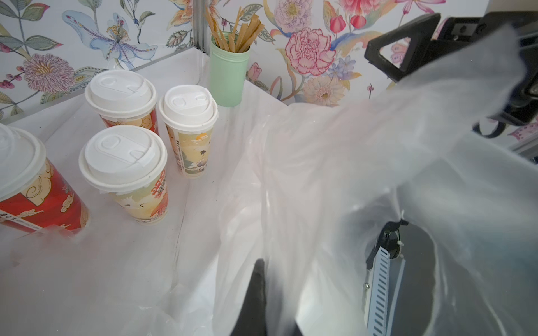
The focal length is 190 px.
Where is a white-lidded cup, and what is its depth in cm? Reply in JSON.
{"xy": [187, 105], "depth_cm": 29.2}
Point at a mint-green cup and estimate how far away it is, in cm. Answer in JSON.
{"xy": [227, 63], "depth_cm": 47.0}
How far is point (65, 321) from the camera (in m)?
0.26
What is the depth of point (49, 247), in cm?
29.4
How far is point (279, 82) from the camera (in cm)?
70.4
